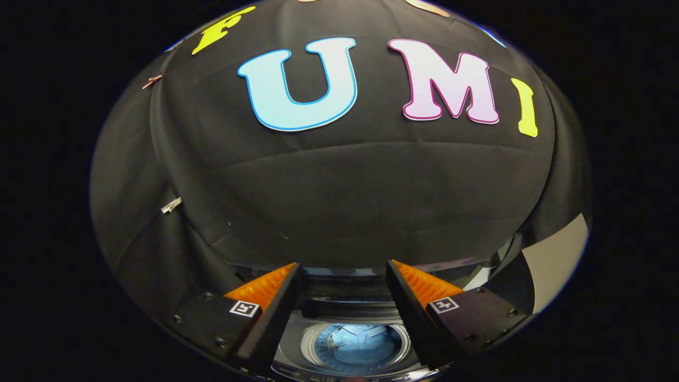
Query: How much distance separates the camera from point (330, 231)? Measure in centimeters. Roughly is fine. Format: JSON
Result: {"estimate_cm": 61}
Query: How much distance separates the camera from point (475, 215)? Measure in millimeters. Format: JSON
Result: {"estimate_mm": 557}
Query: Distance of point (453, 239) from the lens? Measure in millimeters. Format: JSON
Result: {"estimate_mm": 633}
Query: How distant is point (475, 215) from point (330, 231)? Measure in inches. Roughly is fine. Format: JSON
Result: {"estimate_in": 23}
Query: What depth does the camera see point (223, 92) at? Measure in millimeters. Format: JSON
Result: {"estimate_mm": 326}
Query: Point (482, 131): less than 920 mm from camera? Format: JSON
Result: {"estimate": true}
